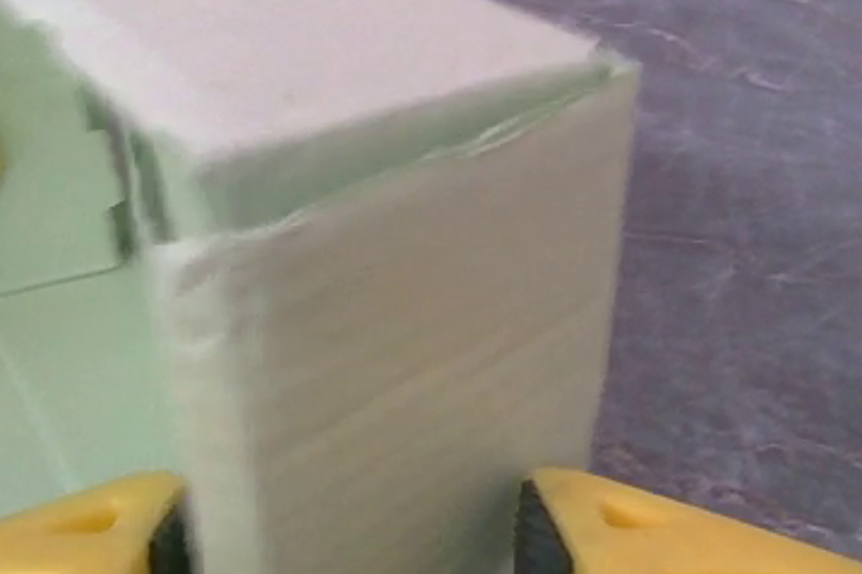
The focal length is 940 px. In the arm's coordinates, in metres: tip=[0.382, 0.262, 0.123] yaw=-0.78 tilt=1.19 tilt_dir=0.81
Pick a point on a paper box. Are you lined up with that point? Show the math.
Paper box: at (289, 258)
Going straight down, the gripper lands at: (359, 513)
Error right in the image ≈ -0.004 m
Error up in the image ≈ 0.005 m
Image right, in the arm's axes = (cos(yaw), sin(yaw)) = (cos(-0.78), sin(-0.78)) = (0.711, -0.703)
Image up, in the arm's axes = (-sin(yaw), cos(yaw)) = (0.703, 0.711)
Move = error right × image right + error up × image up = -0.004 × (0.711, -0.703) + 0.005 × (0.703, 0.711) = (0.001, 0.006) m
Goal = tip + move = (0.382, 0.262) + (0.001, 0.006) = (0.383, 0.268) m
Distance to move = √(0.001² + 0.006²) = 0.006 m
Lined up (within 0.02 m)? 0.006 < 0.02, so yes
